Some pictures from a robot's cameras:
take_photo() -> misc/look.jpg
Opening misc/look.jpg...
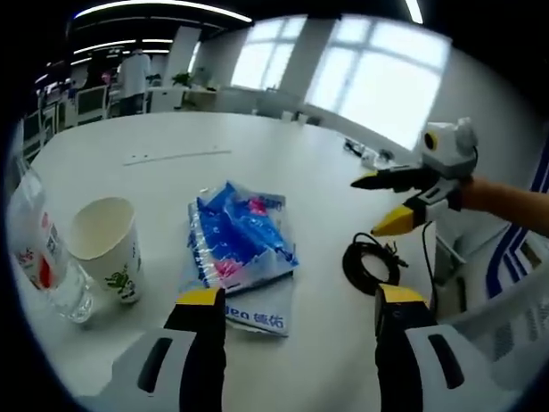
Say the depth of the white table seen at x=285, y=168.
The white table seen at x=285, y=168 sits about 0.49 m away.
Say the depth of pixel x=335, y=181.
Its depth is about 0.51 m.
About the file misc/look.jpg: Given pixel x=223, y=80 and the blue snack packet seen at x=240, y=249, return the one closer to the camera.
The blue snack packet seen at x=240, y=249 is nearer the lens.
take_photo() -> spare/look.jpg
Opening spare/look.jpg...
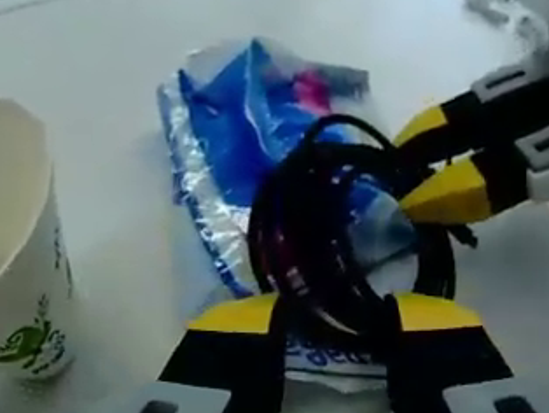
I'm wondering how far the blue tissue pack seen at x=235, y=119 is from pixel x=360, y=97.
approx 0.11 m
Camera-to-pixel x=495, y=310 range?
0.18 m.
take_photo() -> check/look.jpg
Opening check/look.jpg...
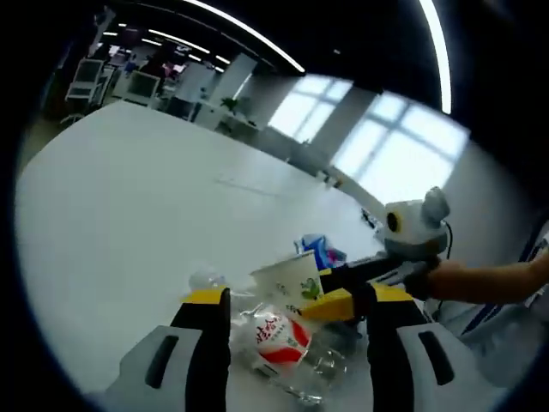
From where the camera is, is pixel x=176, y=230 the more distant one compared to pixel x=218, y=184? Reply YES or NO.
NO
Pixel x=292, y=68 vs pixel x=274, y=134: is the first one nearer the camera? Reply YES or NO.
NO
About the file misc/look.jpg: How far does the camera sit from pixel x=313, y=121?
About 2.50 m from the camera.
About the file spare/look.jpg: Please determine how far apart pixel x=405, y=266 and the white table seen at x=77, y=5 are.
It's about 0.34 m.
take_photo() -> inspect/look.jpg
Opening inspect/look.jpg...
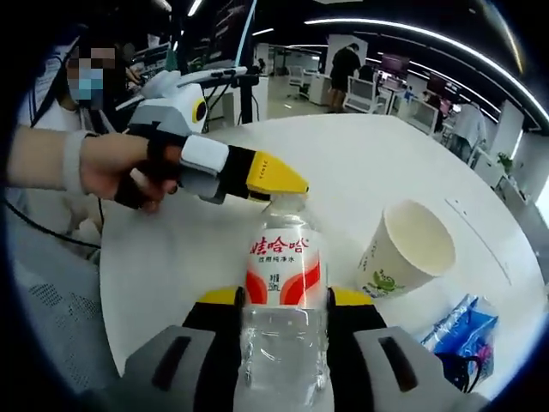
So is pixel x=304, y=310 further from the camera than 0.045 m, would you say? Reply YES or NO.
YES
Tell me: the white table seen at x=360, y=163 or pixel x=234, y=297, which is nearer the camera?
Pixel x=234, y=297 is in front.
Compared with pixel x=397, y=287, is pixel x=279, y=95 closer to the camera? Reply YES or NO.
NO
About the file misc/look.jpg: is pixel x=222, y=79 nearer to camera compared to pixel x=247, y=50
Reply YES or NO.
NO
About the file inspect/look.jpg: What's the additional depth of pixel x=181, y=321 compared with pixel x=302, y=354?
0.05 m more distance.
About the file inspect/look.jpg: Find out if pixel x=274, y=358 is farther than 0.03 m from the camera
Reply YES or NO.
YES
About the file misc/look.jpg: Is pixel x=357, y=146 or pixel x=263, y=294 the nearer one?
It looks like pixel x=263, y=294 is nearer.
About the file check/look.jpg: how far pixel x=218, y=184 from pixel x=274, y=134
Best guess: 2.11 m.
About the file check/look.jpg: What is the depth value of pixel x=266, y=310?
0.13 m or so.
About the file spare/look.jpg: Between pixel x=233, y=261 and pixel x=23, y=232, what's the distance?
Roughly 0.10 m in a straight line.
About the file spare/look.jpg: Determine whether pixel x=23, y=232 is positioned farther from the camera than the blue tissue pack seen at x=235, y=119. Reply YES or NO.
NO
